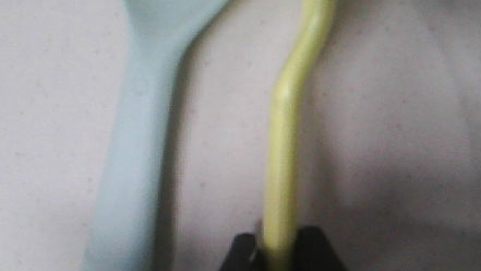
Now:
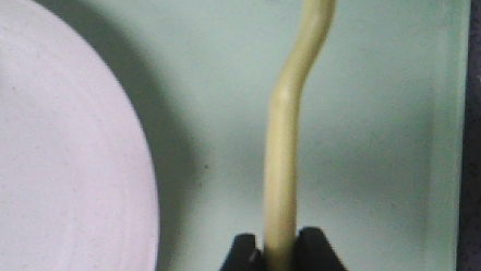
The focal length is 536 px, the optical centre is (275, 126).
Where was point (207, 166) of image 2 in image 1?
out of view
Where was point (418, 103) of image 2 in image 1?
out of view
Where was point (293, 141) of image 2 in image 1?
moved
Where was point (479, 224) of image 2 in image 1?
out of view
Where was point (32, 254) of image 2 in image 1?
out of view
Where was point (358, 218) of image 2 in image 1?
out of view
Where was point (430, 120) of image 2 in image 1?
out of view
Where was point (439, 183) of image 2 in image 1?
out of view
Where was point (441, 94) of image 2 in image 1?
out of view
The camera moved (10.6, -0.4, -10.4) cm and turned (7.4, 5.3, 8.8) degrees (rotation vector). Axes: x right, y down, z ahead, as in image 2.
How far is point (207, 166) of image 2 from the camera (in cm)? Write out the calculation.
Match in image 1: out of view, so can't triangulate
Estimated depth ≈ 22.7 cm
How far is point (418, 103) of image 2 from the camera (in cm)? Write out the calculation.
Match in image 1: out of view, so can't triangulate
Estimated depth ≈ 22.4 cm
